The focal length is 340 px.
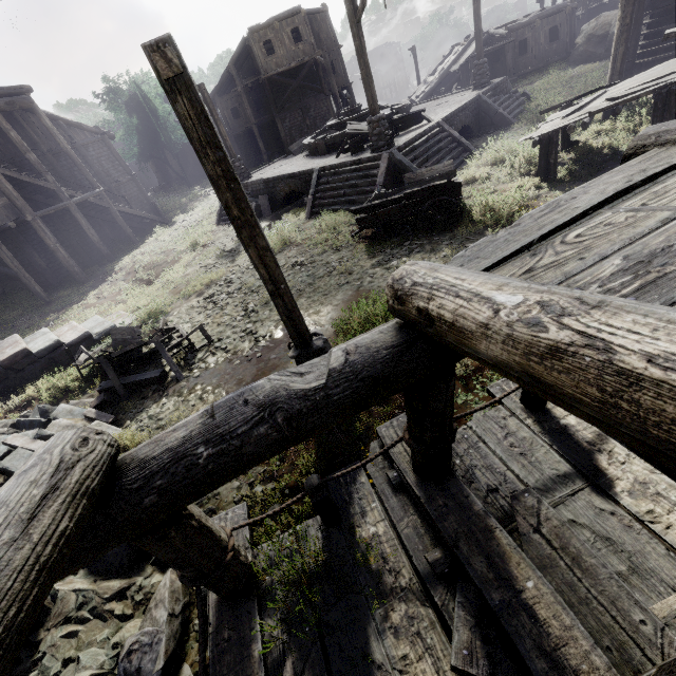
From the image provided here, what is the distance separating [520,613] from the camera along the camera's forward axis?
2.61m

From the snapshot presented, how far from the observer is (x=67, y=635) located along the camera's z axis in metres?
3.57

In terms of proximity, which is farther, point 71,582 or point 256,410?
point 71,582

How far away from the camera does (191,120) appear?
331cm

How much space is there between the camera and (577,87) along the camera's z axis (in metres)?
17.4

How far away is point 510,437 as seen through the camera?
3.91 meters

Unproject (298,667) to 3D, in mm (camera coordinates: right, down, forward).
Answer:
(-340, 2825, 2902)

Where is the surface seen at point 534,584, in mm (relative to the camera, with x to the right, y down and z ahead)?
(1583, 1982, 2717)

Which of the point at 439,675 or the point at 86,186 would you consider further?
the point at 86,186

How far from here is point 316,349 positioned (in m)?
4.88

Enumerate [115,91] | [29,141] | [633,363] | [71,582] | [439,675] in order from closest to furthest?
[633,363]
[439,675]
[71,582]
[29,141]
[115,91]

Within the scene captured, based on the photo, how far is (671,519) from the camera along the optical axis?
9.34 ft

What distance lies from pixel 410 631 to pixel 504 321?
3.07 metres

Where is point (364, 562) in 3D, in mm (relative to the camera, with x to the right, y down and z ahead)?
(264, 2200, 3312)

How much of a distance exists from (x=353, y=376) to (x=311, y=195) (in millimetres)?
14183

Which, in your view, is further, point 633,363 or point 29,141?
point 29,141

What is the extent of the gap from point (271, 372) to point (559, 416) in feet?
16.1

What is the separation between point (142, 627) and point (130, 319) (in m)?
10.6

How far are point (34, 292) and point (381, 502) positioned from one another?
2192 centimetres

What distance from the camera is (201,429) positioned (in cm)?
213

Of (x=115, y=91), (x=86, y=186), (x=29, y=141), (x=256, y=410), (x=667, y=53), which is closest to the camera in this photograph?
(x=256, y=410)

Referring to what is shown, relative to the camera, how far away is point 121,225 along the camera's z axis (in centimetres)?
2250

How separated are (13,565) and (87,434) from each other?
84 centimetres
